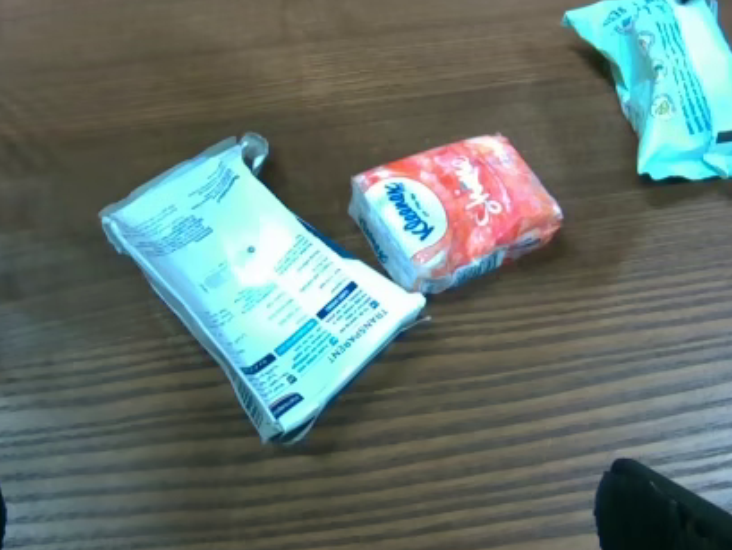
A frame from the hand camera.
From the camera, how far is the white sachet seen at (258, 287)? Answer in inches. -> Around 8.4 inches.
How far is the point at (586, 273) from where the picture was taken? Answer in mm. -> The point at (586, 273) sits about 264 millimeters away.
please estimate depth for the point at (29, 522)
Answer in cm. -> 18.7 centimeters or so.
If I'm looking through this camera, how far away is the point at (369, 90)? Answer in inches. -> Depth: 12.3 inches.
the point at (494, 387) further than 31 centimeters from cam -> no
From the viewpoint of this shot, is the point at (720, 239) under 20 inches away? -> yes
